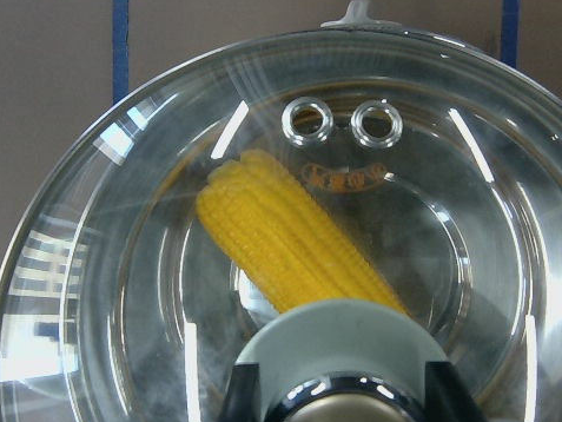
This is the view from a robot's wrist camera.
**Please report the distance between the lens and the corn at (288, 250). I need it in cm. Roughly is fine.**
25 centimetres

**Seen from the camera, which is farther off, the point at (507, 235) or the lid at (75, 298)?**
the point at (507, 235)

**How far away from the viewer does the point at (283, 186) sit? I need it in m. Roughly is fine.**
0.26 metres

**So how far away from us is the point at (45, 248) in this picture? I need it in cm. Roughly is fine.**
21 centimetres

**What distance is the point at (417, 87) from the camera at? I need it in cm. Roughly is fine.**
22 centimetres

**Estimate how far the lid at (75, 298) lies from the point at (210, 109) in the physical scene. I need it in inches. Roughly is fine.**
4 inches

